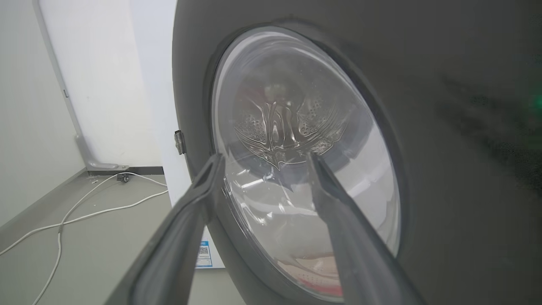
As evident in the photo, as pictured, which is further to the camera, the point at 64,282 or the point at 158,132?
the point at 64,282

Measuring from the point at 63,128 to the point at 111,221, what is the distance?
1.687 feet

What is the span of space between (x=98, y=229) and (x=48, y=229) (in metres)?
0.211

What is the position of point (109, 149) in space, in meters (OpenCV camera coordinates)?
(-0.838, 0.014, 1.072)

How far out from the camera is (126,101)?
96.0 centimetres

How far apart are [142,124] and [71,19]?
1.636ft

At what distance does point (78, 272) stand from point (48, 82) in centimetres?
79.3

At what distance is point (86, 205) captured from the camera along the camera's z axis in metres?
0.926

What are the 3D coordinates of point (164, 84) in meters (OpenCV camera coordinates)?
(-0.200, -0.120, 0.396)

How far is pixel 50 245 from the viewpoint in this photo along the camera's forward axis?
725 mm

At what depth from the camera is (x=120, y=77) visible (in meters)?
0.911

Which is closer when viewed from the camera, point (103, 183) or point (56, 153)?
point (56, 153)

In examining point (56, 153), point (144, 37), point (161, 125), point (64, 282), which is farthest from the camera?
point (56, 153)

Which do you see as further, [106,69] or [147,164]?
[147,164]

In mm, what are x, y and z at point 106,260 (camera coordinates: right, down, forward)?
(-547, 383, 678)

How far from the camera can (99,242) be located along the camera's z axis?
747mm

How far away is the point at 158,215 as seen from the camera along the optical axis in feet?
2.851

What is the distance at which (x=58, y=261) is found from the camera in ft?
2.184

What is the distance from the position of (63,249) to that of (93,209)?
216mm

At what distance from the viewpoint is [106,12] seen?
0.794 metres

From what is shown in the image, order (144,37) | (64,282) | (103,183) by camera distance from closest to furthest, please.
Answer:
(144,37) → (64,282) → (103,183)

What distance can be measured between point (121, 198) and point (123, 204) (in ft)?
0.179

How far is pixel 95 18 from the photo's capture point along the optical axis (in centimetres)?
80.3
